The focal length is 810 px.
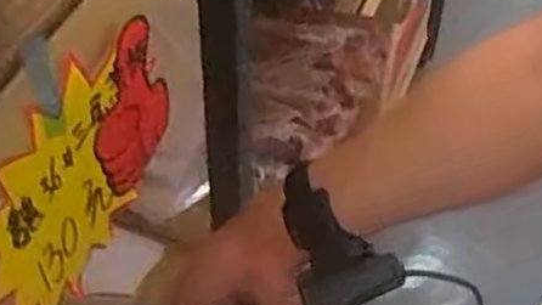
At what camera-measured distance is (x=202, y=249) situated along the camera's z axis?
0.58m

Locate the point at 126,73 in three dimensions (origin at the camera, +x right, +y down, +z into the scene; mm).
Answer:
(-74, -41, 432)

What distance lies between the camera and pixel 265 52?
0.89m

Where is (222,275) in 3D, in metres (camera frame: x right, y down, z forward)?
(-0.033, 0.086, 0.580)

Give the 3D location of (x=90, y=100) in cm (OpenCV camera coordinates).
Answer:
(-8.8, -2.6, 41.2)

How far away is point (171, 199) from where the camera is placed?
863 mm

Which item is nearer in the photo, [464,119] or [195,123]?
[464,119]

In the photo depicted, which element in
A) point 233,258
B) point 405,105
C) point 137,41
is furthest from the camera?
point 233,258

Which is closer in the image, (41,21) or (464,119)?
(41,21)

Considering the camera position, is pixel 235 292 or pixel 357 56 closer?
pixel 235 292

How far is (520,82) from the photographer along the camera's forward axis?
434 mm

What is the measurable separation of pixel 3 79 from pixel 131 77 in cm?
7.8

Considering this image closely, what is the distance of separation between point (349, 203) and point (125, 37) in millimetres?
180

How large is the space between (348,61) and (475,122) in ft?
1.61

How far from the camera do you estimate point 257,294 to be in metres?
0.59

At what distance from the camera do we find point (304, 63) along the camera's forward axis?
2.951 feet

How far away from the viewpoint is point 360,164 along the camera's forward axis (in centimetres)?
50.2

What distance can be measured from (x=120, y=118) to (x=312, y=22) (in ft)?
1.80

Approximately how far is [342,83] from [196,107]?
0.19 m

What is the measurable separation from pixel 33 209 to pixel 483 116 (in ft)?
0.79

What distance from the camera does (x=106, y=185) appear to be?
1.479 ft

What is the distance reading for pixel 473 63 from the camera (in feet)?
1.49

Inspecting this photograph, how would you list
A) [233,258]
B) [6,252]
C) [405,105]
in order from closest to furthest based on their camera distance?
[6,252] → [405,105] → [233,258]
